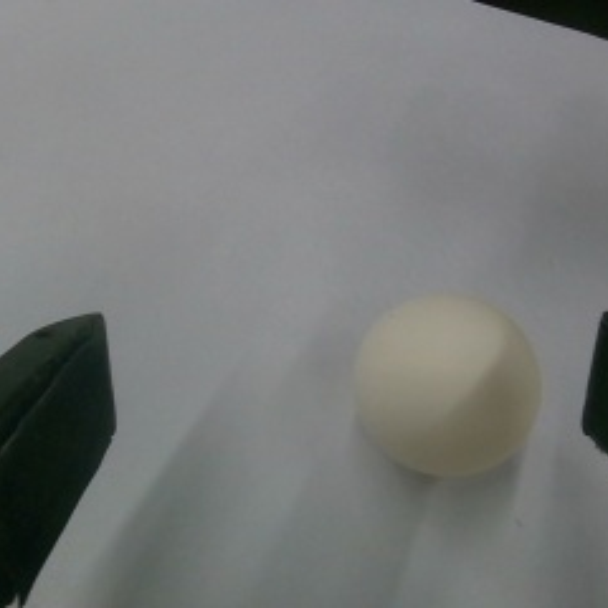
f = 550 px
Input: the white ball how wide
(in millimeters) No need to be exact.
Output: 39
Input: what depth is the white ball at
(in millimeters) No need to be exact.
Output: 110
